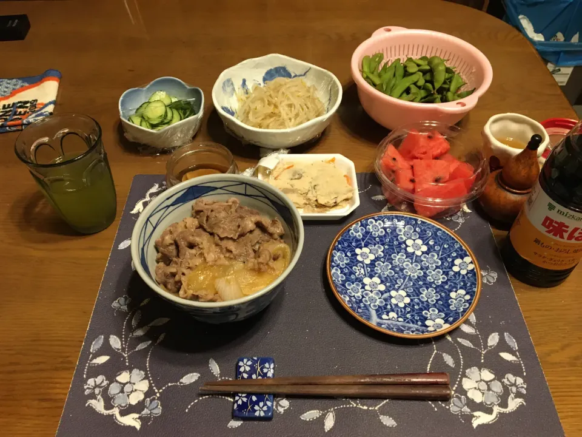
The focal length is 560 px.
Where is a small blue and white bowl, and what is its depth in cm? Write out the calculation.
Location: (182, 209)
Edges: (132, 247), (302, 226)
Size in the image = sqrt((302 - 132)**2 + (247 - 226)**2) = 171 px
Physical size ~ 15.8 cm
Distance from the camera = focal length * physical size / size in the image = 560 * 15.8 / 171 = 51.7 cm
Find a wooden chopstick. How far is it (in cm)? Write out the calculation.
Location: (341, 391)
Edges: (201, 387), (450, 392)
Size in the image = sqrt((450 - 201)**2 + (392 - 387)**2) = 249 px
Physical size ~ 21.5 cm
Distance from the camera = focal length * physical size / size in the image = 560 * 21.5 / 249 = 48.4 cm
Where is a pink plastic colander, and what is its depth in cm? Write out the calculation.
Location: (417, 49)
Edges: (351, 76), (492, 73)
Size in the image = sqrt((492 - 351)**2 + (76 - 73)**2) = 141 px
Physical size ~ 18.1 cm
Distance from the camera = focal length * physical size / size in the image = 560 * 18.1 / 141 = 71.9 cm
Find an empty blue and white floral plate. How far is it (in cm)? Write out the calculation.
Location: (403, 275)
Edges: (329, 250), (478, 298)
Size in the image = sqrt((478 - 329)**2 + (298 - 250)**2) = 157 px
Physical size ~ 15.8 cm
Distance from the camera = focal length * physical size / size in the image = 560 * 15.8 / 157 = 56.4 cm
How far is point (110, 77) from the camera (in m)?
0.821
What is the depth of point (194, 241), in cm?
51.4
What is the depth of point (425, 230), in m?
0.601
